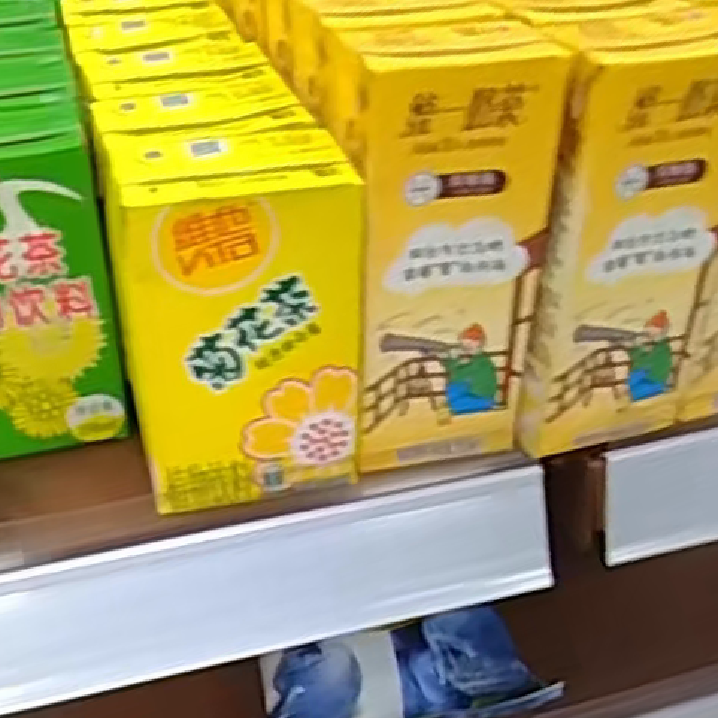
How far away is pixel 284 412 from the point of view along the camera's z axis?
298 mm

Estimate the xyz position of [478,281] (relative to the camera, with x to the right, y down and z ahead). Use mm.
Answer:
(36, -23, 299)

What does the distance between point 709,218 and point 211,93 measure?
0.522ft

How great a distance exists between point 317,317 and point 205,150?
0.056 metres

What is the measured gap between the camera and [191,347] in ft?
0.916

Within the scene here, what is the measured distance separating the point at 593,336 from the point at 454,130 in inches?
3.22

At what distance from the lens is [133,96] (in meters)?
0.316

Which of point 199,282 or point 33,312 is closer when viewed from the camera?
point 199,282

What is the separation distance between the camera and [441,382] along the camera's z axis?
1.034 feet

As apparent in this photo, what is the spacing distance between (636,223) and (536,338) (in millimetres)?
46

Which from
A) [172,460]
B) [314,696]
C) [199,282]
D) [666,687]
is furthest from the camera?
[666,687]

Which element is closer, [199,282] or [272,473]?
[199,282]

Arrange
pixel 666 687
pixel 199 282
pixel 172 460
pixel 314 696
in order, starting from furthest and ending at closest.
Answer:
pixel 666 687
pixel 314 696
pixel 172 460
pixel 199 282

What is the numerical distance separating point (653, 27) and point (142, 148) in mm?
148

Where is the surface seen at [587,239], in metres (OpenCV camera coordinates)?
(0.066, -0.034, 0.291)

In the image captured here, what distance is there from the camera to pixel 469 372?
0.315 meters

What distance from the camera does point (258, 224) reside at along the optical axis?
26.5 cm

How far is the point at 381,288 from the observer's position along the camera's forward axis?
292 millimetres

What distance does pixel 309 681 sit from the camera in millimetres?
421

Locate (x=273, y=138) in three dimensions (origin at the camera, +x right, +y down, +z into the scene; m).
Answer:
(-0.024, -0.063, 0.284)

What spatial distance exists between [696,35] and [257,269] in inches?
5.42

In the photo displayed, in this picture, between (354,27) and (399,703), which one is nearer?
(354,27)

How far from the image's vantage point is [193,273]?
26.8cm
